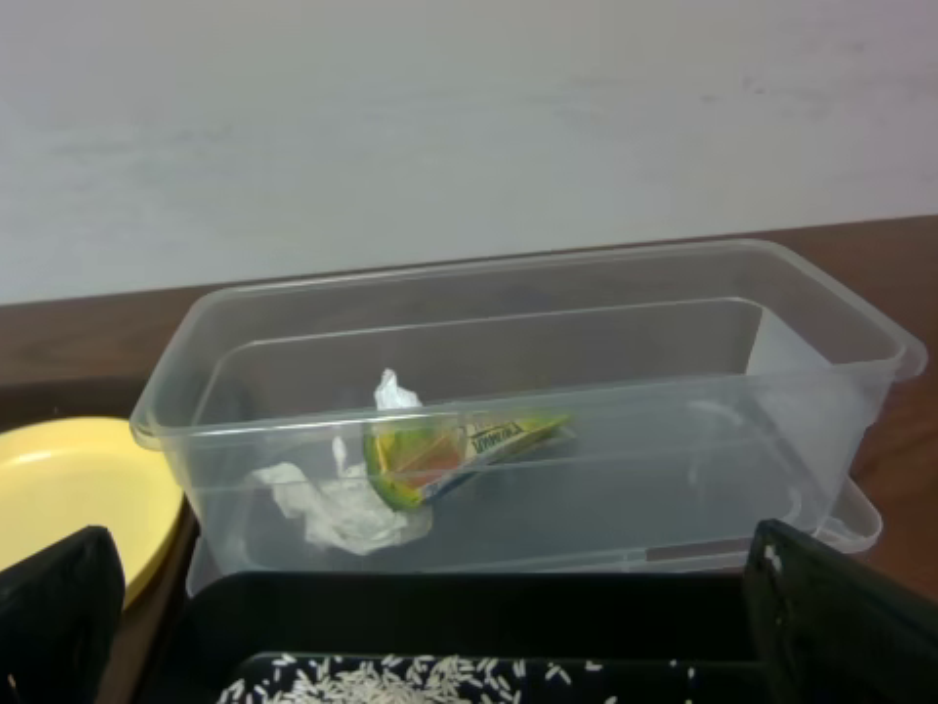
What left-right shift would put the TCP in line with the yellow plate @ (x=55, y=478) (m)?
=> Looks like 0.223m left.
